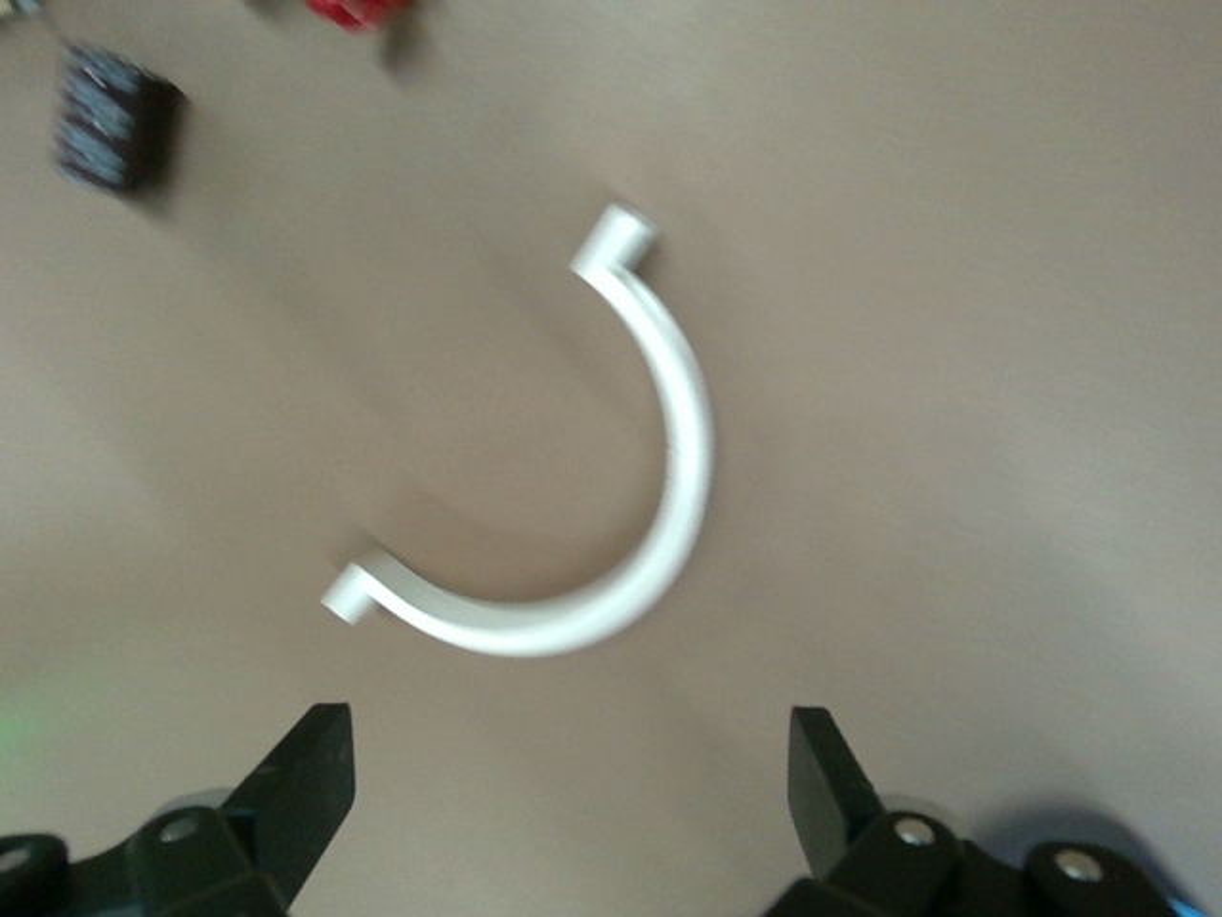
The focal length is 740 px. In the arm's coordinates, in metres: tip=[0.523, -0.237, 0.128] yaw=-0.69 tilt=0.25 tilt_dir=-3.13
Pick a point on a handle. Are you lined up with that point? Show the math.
Handle: at (650, 554)
Where the gripper would land: (646, 563)
Error right in the picture ~ 0.002 m
Error up in the picture ~ 0.003 m
Picture right, in the arm's axes = (cos(yaw), sin(yaw)) = (cos(-0.69), sin(-0.69)) = (0.771, -0.637)
Picture up, in the arm's axes = (-sin(yaw), cos(yaw)) = (0.637, 0.771)
Move = error right * picture right + error up * picture up = 0.002 * (0.771, -0.637) + 0.003 * (0.637, 0.771) = (0.003, 0.001) m
New position = tip + move = (0.523, -0.237) + (0.003, 0.001) = (0.526, -0.236) m
Length of the move = sqrt(0.003**2 + 0.001**2) = 0.003 m
Lined up (within 0.02 m)? 0.003 < 0.02, so yes
